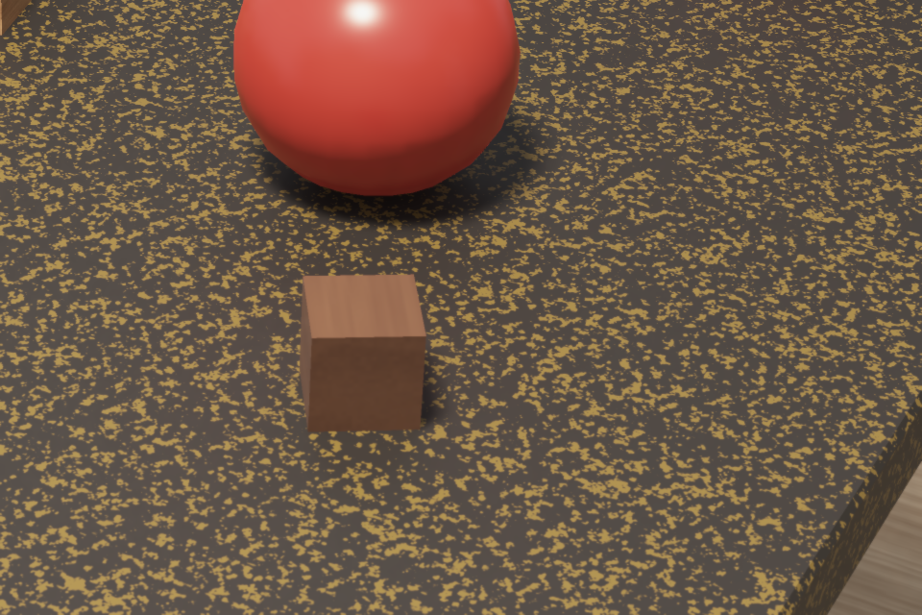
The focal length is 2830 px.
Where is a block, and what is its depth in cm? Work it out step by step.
Position in the image: (361, 353)
Edge pixels: (361, 275), (364, 429)
Size in the image = sqrt((364 - 361)^2 + (429 - 275)^2) = 154 px
True size: about 4.1 cm
Depth = focal length * true size / size in the image = 2830 * 4.1 / 154 = 75.3 cm
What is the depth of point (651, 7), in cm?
95.4
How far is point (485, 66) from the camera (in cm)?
80.3
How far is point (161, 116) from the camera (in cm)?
87.0
